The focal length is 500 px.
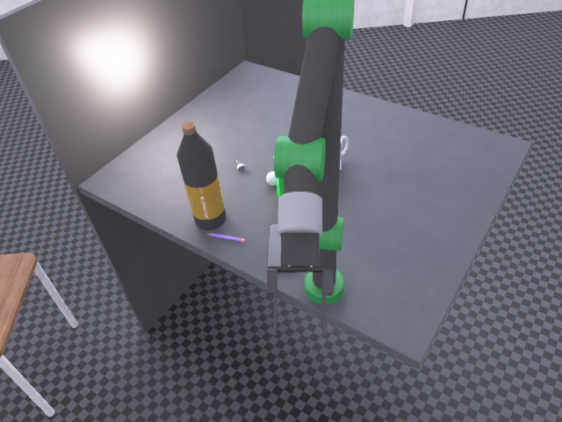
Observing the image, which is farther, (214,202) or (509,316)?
(509,316)

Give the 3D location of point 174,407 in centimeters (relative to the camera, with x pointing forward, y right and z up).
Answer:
(185.7, -39.8, -73.3)

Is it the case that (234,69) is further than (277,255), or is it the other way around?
(234,69)

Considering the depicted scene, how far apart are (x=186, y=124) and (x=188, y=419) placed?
1178 mm

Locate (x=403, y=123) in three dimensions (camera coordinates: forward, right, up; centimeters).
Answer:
(161.9, 39.8, 28.4)

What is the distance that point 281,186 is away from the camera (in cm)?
131.4

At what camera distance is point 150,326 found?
2.100 m

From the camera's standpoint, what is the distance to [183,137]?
1.167 meters

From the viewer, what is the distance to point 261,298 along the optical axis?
2.175 m

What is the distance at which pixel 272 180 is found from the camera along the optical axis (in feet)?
4.671

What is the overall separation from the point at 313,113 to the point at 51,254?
205.7cm

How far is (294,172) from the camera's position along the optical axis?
0.795 m

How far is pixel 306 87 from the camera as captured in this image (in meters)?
0.789

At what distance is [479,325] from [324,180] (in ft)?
4.570

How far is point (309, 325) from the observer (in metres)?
2.064

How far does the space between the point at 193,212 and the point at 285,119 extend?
0.541m

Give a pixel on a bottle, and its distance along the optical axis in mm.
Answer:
[201, 179], 1216 mm

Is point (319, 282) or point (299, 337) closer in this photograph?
point (319, 282)
